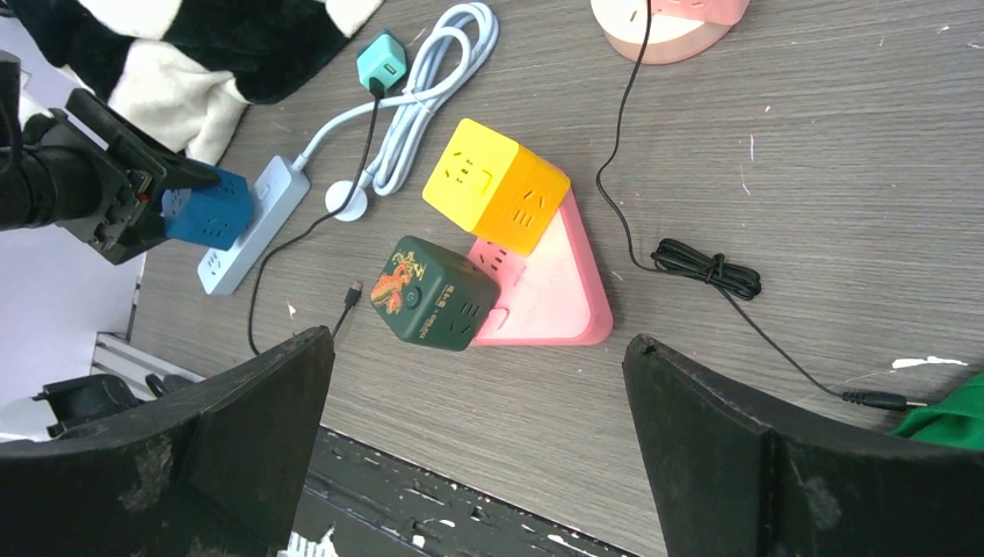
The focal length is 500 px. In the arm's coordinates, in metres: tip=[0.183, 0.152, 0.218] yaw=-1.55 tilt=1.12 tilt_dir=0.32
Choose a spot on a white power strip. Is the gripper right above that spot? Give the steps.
White power strip: pixel (281, 186)
Where the gripper would land: (647, 355)
Error right in the image ≈ -0.342 m
Error up in the image ≈ 0.171 m
Image right, in the arm's axes = (cos(yaw), sin(yaw)) = (cos(-1.55), sin(-1.55)) = (0.021, -1.000)
Image up, in the arm's axes = (-sin(yaw), cos(yaw)) = (1.000, 0.021)
Move = error right × image right + error up × image up = -0.342 × (0.021, -1.000) + 0.171 × (1.000, 0.021) = (0.164, 0.346) m
Target = tip + move = (0.183, 0.152) + (0.164, 0.346) = (0.347, 0.498) m
Distance to move = √(0.164² + 0.346²) = 0.383 m
Lined up (within 0.02 m)? 0.383 ≥ 0.02, so no
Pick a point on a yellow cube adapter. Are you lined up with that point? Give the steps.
Yellow cube adapter: pixel (497, 188)
Where the gripper would land: (647, 355)
Error right in the image ≈ -0.057 m
Error up in the image ≈ 0.094 m
Image right, in the arm's axes = (cos(yaw), sin(yaw)) = (cos(-1.55), sin(-1.55)) = (0.021, -1.000)
Image up, in the arm's axes = (-sin(yaw), cos(yaw)) = (1.000, 0.021)
Move = error right × image right + error up × image up = -0.057 × (0.021, -1.000) + 0.094 × (1.000, 0.021) = (0.093, 0.059) m
Target = tip + move = (0.183, 0.152) + (0.093, 0.059) = (0.276, 0.211) m
Distance to move = √(0.093² + 0.059²) = 0.110 m
Lined up (within 0.02 m)? 0.110 ≥ 0.02, so no
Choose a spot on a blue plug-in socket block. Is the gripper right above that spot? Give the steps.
Blue plug-in socket block: pixel (207, 211)
Where the gripper would land: (647, 355)
Error right in the image ≈ -0.378 m
Error up in the image ≈ 0.137 m
Image right, in the arm's axes = (cos(yaw), sin(yaw)) = (cos(-1.55), sin(-1.55)) = (0.021, -1.000)
Image up, in the arm's axes = (-sin(yaw), cos(yaw)) = (1.000, 0.021)
Move = error right × image right + error up × image up = -0.378 × (0.021, -1.000) + 0.137 × (1.000, 0.021) = (0.129, 0.381) m
Target = tip + move = (0.183, 0.152) + (0.129, 0.381) = (0.312, 0.533) m
Distance to move = √(0.129² + 0.381²) = 0.402 m
Lined up (within 0.02 m)? 0.402 ≥ 0.02, so no
